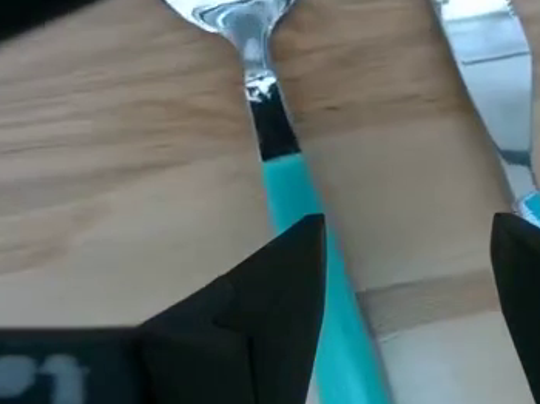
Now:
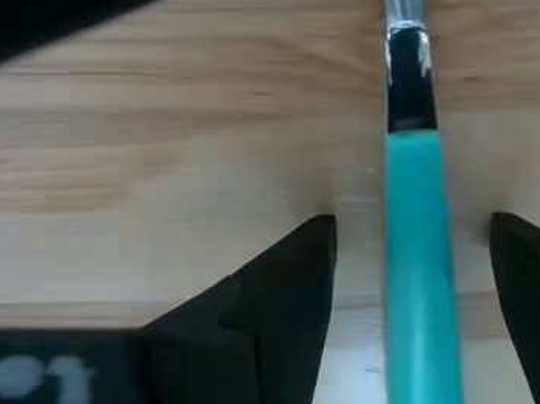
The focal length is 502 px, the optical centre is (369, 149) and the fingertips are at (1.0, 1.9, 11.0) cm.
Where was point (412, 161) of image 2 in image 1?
[285, 180]
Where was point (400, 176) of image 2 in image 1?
[277, 194]
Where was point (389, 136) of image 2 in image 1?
[264, 163]
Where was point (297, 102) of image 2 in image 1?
[192, 149]
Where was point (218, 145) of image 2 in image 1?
[135, 194]
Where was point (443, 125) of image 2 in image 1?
[308, 149]
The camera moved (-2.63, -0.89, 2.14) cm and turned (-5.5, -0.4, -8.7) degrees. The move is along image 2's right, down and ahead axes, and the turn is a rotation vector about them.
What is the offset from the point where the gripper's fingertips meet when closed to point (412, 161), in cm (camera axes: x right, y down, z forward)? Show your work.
Same point in image 1: (285, 180)
Lens distortion: small
Corrected for the turn = (285, 180) rotated by (5.5, 0.4, 8.7) degrees = (289, 119)
Disparity in x = 289 − 412 = -123 px
Pixels from centre = 289 − 369 = -80 px
Depth = (focal length × move right − pixels from centre × move ahead) / disparity = (502 × (-2.63) − (-80) × 2.14) / (-123) = (-1320.26 − (-171.2)) / (-123) = -1149.06 / (-123) = 9.3 cm
Right of the camera = (x − centre x) × depth / focal length = (412 − 369) × 9.3 / 502 = 0.8 cm
Down from the camera = (y − centre y) × depth / focal length = (161 − 149) × 9.3 / 502 = 0.2 cm
From the fingertips = (right, down, depth) − fingertips = (0.8, 0.2, 9.3) − (1.0, 1.9, 11.0) = (-0.2, -1.7, -1.7) cm
Between the fingers? no
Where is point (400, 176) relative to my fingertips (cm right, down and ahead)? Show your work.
Same point in image 1: (277, 194)
Lens distortion: small
Corrected for the turn = (277, 194) rotated by (5.5, 0.4, 8.7) degrees = (279, 132)
Disparity in x = 279 − 400 = -121 px
Pixels from centre = 279 − 369 = -90 px
Depth = (focal length × move right − pixels from centre × move ahead) / disparity = (502 × (-2.63) − (-90) × 2.14) / (-121) = (-1320.26 − (-192.6)) / (-121) = -1127.66 / (-121) = 9.3 cm
Right of the camera = (x − centre x) × depth / focal length = (400 − 369) × 9.3 / 502 = 0.6 cm
Down from the camera = (y − centre y) × depth / focal length = (176 − 149) × 9.3 / 502 = 0.5 cm
From the fingertips = (right, down, depth) − fingertips = (0.6, 0.5, 9.3) − (1.0, 1.9, 11.0) = (-0.4, -1.4, -1.7) cm
Between the fingers? no
